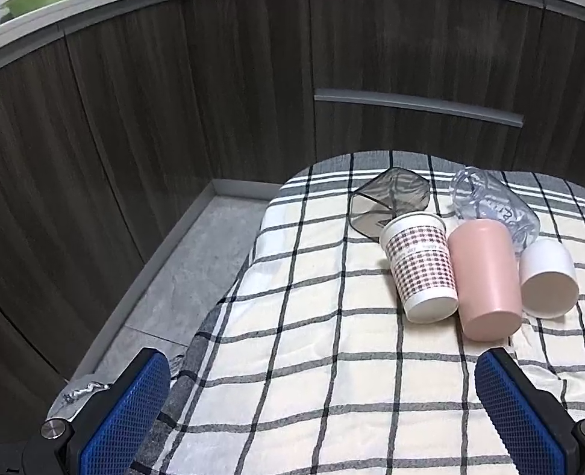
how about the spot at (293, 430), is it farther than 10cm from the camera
Yep.
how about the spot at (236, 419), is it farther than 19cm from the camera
Yep.
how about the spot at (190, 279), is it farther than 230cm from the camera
Nope.
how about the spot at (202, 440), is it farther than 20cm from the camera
Yep.
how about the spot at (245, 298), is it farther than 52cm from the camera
Nope.
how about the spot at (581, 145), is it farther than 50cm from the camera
Yep.
